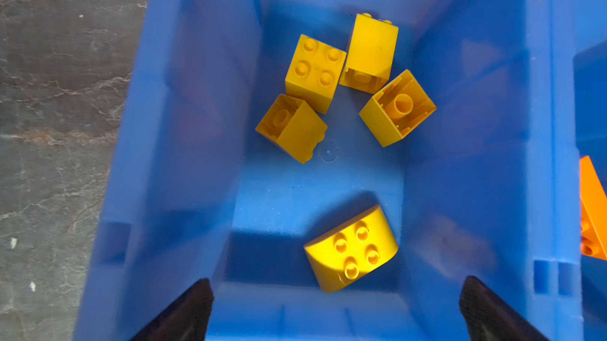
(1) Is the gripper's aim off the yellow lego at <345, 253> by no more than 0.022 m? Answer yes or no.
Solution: no
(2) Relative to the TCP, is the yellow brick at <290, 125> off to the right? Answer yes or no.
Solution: no
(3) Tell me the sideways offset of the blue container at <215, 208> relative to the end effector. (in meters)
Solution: Around 0.066 m to the left.
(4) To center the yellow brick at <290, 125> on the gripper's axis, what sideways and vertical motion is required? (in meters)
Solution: It's 0.028 m to the left and 0.025 m up.
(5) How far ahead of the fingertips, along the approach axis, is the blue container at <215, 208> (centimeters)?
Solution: I'd say 5.2 cm.
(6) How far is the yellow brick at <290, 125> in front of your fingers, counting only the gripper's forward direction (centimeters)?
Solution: Roughly 9.4 cm ahead of the tips.
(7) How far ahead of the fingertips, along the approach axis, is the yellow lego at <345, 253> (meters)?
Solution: About 0.060 m, forward only.
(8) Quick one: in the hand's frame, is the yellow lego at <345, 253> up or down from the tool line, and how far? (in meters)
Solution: The up/down move of the end effector in its own frame that lines it up with the yellow lego at <345, 253> is 0.047 m down.
